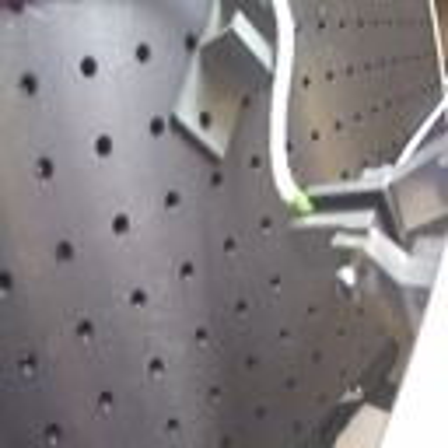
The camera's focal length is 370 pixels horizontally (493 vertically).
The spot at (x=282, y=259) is 0.0 in above the work surface.
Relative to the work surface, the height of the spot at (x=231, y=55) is 0.7 in.
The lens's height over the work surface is 5.6 in.
